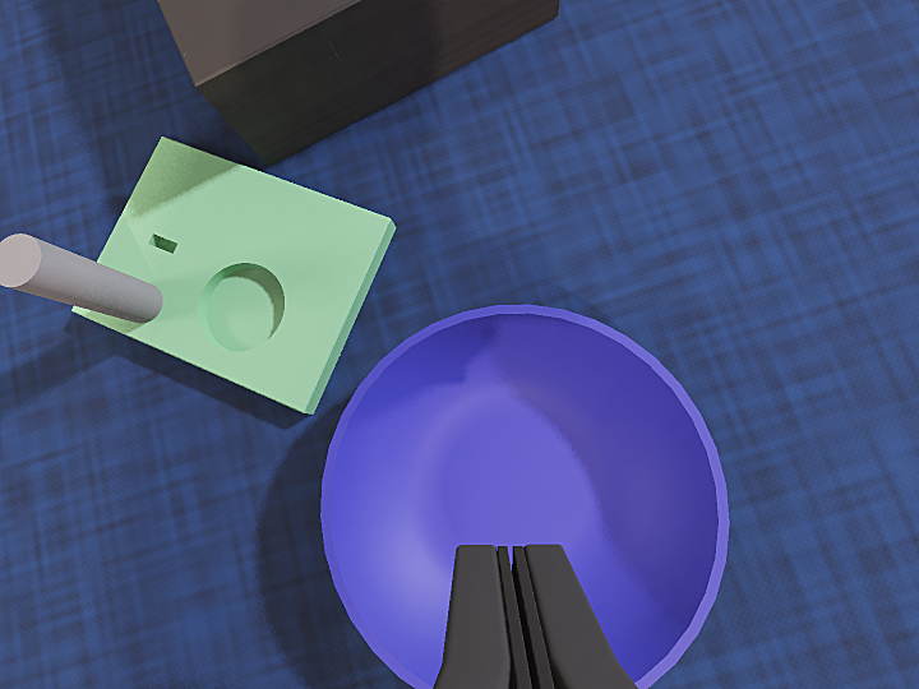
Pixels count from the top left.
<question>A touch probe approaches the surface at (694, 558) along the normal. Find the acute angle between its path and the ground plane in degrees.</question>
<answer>30</answer>
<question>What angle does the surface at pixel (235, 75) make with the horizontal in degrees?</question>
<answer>90</answer>
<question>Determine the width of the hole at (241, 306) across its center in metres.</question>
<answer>0.036</answer>
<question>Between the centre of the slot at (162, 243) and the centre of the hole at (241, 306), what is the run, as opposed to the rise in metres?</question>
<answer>0.044</answer>
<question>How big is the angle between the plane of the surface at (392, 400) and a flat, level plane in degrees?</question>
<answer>53</answer>
